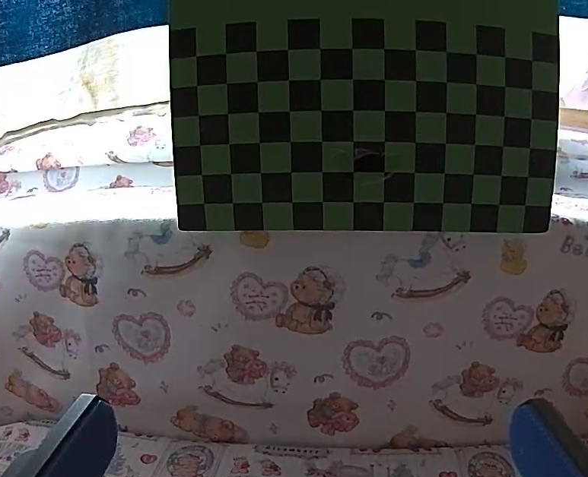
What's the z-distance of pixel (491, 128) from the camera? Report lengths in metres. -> 0.182 m
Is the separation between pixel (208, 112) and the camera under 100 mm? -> No
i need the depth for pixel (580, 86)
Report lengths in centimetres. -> 30.3 cm
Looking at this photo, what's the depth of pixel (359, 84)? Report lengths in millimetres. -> 183 mm
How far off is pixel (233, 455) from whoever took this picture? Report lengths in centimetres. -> 24.8 cm
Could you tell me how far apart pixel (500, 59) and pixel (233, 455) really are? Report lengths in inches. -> 9.7 in
